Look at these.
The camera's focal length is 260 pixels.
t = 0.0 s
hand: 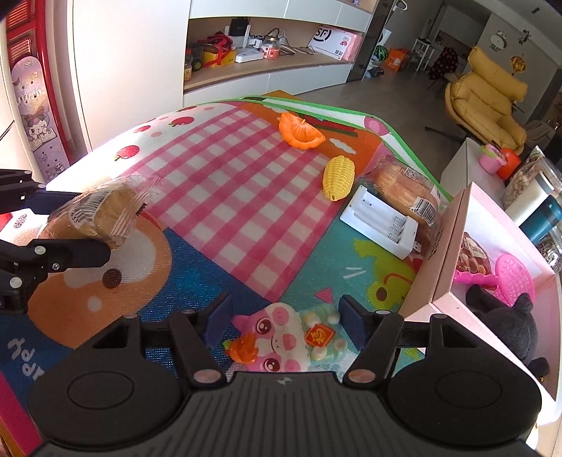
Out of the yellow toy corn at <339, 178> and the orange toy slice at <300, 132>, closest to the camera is the yellow toy corn.
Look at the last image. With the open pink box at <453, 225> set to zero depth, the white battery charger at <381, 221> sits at 3.6 cm.
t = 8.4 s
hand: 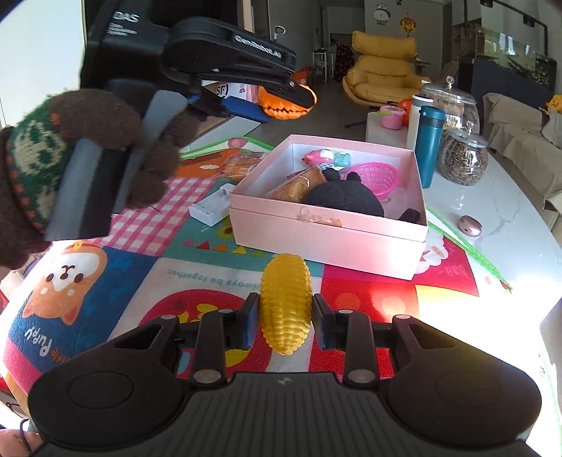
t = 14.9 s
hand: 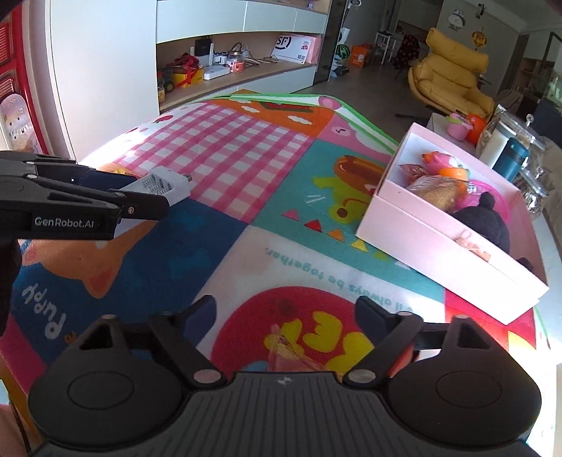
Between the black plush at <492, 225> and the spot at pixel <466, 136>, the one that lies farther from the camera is the spot at pixel <466, 136>.
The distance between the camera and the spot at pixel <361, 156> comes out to 34.0 cm.
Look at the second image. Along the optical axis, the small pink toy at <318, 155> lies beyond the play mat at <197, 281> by 9.6 cm.
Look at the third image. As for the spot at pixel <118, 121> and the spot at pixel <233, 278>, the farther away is the spot at pixel <118, 121>.
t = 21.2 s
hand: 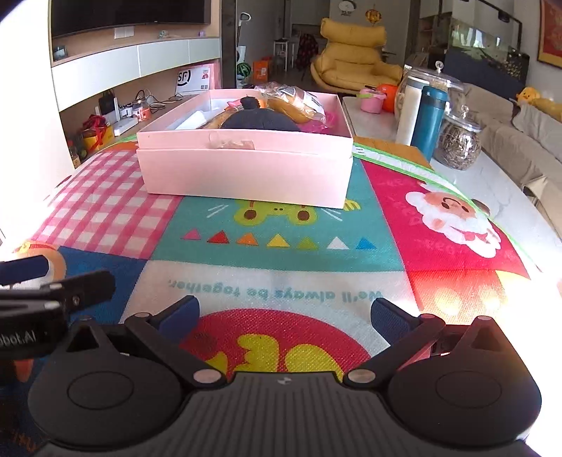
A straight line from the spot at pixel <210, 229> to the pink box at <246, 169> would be 5.8 cm long.
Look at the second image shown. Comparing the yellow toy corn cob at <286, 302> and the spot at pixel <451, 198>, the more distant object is the spot at pixel <451, 198>.
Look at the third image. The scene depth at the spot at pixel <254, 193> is 25.6 cm.
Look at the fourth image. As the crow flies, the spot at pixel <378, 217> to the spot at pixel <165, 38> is 182.9 cm.
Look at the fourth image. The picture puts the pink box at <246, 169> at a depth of 21.4 cm.
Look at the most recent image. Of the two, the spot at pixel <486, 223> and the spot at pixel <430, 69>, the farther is the spot at pixel <430, 69>.
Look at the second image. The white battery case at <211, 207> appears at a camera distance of 33.8 cm.
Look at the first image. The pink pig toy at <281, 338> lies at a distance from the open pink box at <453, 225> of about 19.5 cm.
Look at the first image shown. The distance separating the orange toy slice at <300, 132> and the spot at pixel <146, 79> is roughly 80.4 cm.
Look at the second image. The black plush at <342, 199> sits 23.7 cm from the camera.
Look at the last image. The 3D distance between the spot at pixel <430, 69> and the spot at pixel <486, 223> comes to 77.8 cm.
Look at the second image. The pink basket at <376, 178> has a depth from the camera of 34.9 cm.
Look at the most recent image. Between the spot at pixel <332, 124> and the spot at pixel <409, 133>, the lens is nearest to the spot at pixel <332, 124>.
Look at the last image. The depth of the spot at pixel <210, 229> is 20.6 cm.
